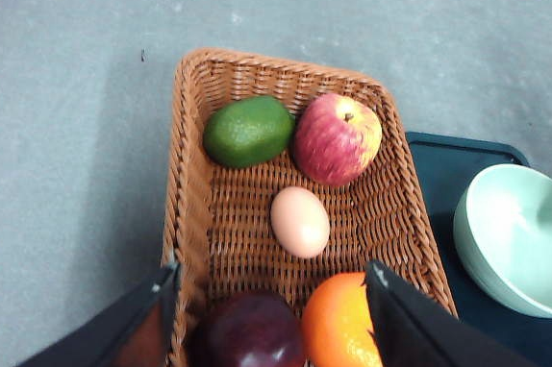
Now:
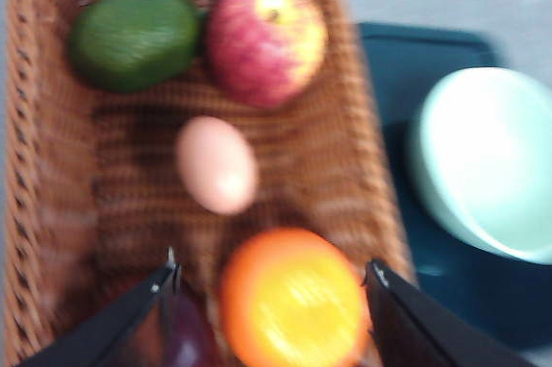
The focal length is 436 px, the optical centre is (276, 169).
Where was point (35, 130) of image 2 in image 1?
[186, 182]
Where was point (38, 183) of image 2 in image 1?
[186, 216]
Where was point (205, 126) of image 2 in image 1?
[294, 192]
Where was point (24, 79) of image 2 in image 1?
[182, 148]
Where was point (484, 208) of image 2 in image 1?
[526, 285]
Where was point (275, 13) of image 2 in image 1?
[349, 115]
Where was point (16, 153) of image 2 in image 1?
[175, 194]
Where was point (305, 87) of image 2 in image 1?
[369, 170]
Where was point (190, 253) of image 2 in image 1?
[278, 292]
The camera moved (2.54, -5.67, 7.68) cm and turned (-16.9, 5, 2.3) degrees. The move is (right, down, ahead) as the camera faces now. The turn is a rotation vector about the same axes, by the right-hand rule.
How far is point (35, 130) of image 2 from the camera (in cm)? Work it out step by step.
Same point in image 1: (186, 182)
Lens distortion: small
With the camera's turn undone = (186, 182) rotated by (16.9, -5, -2.3) degrees = (139, 54)
Parallax in x = 139 - 35 = 104 px
Pixels from centre = 139 - 276 = -137 px
Depth = (focal length × move right - pixels from centre × move ahead) / parallax = (436 × 2.54 - (-137) × 7.68) / 104 = (1107.44 - (-1052.16)) / 104 = 2159.6 / 104 = 20.8 cm
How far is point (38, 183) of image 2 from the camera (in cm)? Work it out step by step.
Same point in image 1: (186, 216)
Lens distortion: small
With the camera's turn undone = (186, 216) rotated by (16.9, -5, -2.3) degrees = (143, 90)
Parallax in x = 143 - 38 = 105 px
Pixels from centre = 143 - 276 = -133 px
Depth = (focal length × move right - pixels from centre × move ahead) / parallax = (436 × 2.54 - (-133) × 7.68) / 105 = (1107.44 - (-1021.44)) / 105 = 2128.88 / 105 = 20.3 cm
